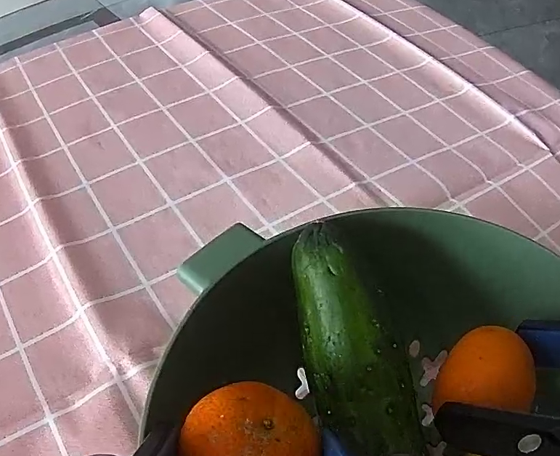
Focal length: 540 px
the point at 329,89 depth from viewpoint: 16.2 inches
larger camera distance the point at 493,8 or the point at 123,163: the point at 493,8
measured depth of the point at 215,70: 16.4 inches
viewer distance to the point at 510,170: 14.3 inches
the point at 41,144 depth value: 14.0 inches
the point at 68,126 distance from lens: 14.6 inches
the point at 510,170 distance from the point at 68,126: 12.5 inches
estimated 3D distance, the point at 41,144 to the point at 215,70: 5.8 inches
